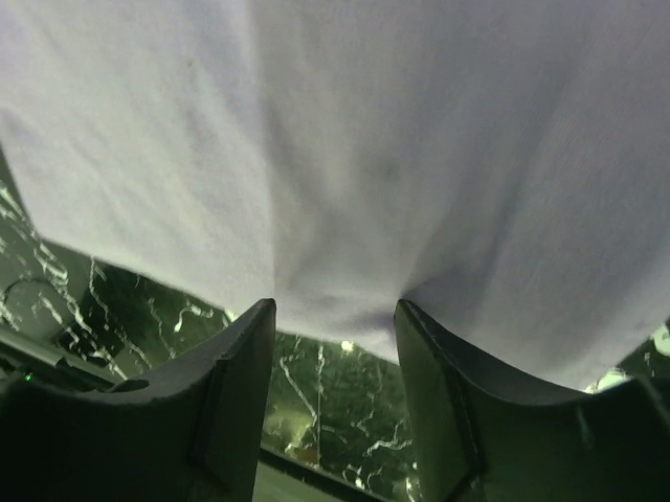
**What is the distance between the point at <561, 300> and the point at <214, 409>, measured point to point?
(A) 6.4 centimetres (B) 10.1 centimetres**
B

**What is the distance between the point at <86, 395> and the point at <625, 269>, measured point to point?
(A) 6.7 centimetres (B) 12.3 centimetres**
B

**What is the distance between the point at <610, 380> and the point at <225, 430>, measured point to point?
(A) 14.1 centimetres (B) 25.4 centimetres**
A

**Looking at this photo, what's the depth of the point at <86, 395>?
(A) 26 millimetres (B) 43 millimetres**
B

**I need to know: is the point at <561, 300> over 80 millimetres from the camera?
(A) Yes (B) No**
A

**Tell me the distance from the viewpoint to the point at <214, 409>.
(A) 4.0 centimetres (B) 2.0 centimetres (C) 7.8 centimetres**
C

